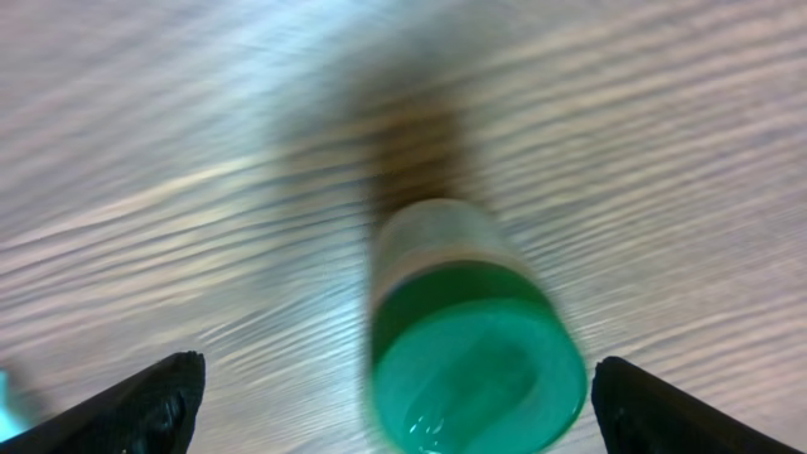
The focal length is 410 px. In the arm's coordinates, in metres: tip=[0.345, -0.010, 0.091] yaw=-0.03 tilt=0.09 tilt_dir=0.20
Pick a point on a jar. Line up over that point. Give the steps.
Jar: pixel (473, 353)
Where the gripper would land: (396, 347)
Error right in the picture ~ 0.019 m
Error up in the picture ~ 0.000 m
Picture right, in the arm's axes = (cos(yaw), sin(yaw)) = (cos(-0.03), sin(-0.03)) = (1.000, -0.030)
Picture up, in the arm's axes = (-sin(yaw), cos(yaw)) = (0.030, 1.000)
Move = error right * picture right + error up * picture up = 0.019 * (1.000, -0.030) + 0.000 * (0.030, 1.000) = (0.019, -0.001) m
New position = tip + move = (0.345, -0.010) + (0.019, -0.001) = (0.364, -0.011) m
Distance to move = sqrt(0.019**2 + (-0.001)**2) = 0.019 m
Lined up already (within 0.02 m)? 0.019 < 0.02, so yes
